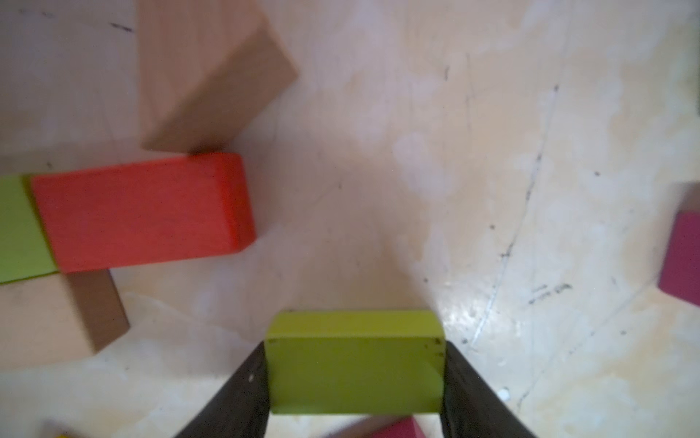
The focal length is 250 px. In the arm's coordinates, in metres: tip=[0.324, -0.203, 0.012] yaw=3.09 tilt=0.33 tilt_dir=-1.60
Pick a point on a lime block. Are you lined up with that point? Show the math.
Lime block: at (353, 375)
Going straight down, the gripper lands at: (354, 355)
Gap right in the image ≈ 0.000 m
Gap up in the image ≈ 0.002 m
Image right, in the arm's axes = (cos(yaw), sin(yaw)) = (cos(3.09), sin(3.09)) = (-0.999, 0.052)
Image up, in the arm's axes = (-sin(yaw), cos(yaw)) = (-0.052, -0.999)
Move = gap right · image right + gap up · image up = 0.000 · (-0.999, 0.052) + 0.002 · (-0.052, -0.999) = (0.000, -0.002) m
New position = tip + move = (0.324, -0.203) + (0.000, -0.002) = (0.324, -0.205) m
Distance to move = √(0.000² + (-0.002)²) = 0.002 m
Lined up (within 0.02 m)? 0.002 < 0.02, so yes
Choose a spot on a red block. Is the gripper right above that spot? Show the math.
Red block: at (143, 211)
Going straight down, the gripper lands at: (354, 355)
Gap right in the image ≈ -0.064 m
Gap up in the image ≈ 0.054 m
Image right, in the arm's axes = (cos(yaw), sin(yaw)) = (cos(3.09), sin(3.09)) = (-0.999, 0.052)
Image up, in the arm's axes = (-sin(yaw), cos(yaw)) = (-0.052, -0.999)
Move = gap right · image right + gap up · image up = -0.064 · (-0.999, 0.052) + 0.054 · (-0.052, -0.999) = (0.061, -0.057) m
New position = tip + move = (0.324, -0.203) + (0.061, -0.057) = (0.385, -0.260) m
Distance to move = √(0.061² + (-0.057)²) = 0.083 m
Lined up (within 0.02 m)? 0.083 ≥ 0.02, so no
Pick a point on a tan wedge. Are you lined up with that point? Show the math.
Tan wedge: at (203, 76)
Going straight down, the gripper lands at: (354, 355)
Gap right in the image ≈ -0.032 m
Gap up in the image ≈ 0.084 m
Image right, in the arm's axes = (cos(yaw), sin(yaw)) = (cos(3.09), sin(3.09)) = (-0.999, 0.052)
Image up, in the arm's axes = (-sin(yaw), cos(yaw)) = (-0.052, -0.999)
Move = gap right · image right + gap up · image up = -0.032 · (-0.999, 0.052) + 0.084 · (-0.052, -0.999) = (0.028, -0.086) m
New position = tip + move = (0.324, -0.203) + (0.028, -0.086) = (0.352, -0.289) m
Distance to move = √(0.028² + (-0.086)²) = 0.090 m
Lined up (within 0.02 m)? 0.090 ≥ 0.02, so no
